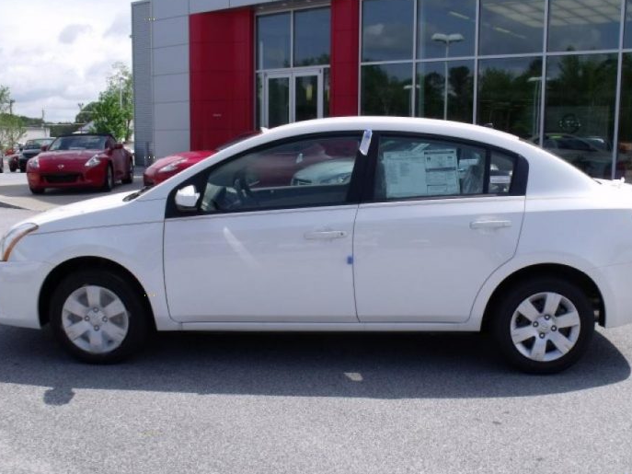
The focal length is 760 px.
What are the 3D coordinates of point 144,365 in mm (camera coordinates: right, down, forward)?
(-1169, 881, 5234)

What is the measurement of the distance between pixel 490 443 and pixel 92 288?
2.76 m

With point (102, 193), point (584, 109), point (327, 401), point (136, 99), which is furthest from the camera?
point (136, 99)

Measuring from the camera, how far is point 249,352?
5.57 metres

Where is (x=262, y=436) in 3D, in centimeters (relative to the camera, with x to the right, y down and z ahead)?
(-28, 105, 400)

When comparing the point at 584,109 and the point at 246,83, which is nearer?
the point at 584,109

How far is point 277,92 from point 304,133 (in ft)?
50.8

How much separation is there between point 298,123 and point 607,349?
2776mm

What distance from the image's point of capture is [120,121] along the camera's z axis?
62.4 meters

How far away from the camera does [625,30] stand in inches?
570

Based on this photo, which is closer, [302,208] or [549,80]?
[302,208]

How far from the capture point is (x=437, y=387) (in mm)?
4791

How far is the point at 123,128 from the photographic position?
63031 mm

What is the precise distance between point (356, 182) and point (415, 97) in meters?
12.8

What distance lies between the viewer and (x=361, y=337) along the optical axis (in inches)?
234

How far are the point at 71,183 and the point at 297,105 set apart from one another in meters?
6.02

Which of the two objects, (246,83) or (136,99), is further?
(136,99)

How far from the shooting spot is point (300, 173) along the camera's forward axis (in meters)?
5.19

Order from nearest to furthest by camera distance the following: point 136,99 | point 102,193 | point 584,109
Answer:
point 584,109
point 102,193
point 136,99

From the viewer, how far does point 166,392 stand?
4697 millimetres

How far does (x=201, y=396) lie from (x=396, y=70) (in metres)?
14.1

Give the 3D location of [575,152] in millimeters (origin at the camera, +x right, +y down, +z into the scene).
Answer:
(5202, -1697, 15273)

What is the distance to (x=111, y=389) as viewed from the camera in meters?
4.75
